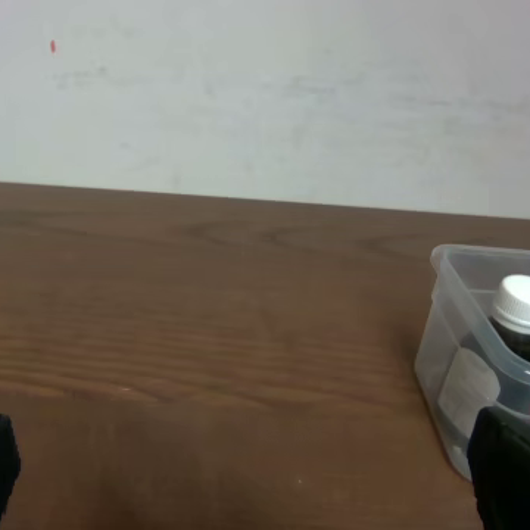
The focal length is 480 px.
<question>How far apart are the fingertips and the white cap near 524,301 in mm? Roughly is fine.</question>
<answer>220 mm</answer>
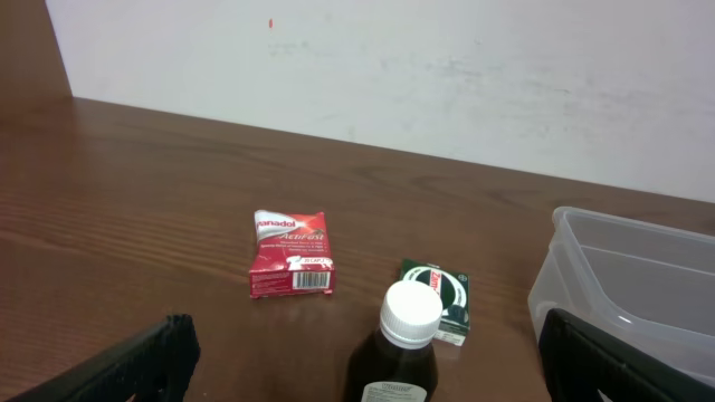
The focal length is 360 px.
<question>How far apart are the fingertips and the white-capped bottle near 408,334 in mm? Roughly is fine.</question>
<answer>88 mm</answer>
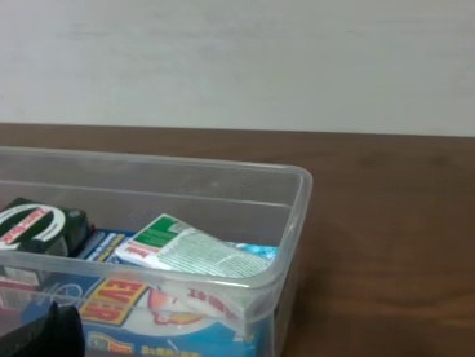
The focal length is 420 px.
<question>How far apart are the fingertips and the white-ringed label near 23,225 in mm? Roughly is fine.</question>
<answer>294 mm</answer>
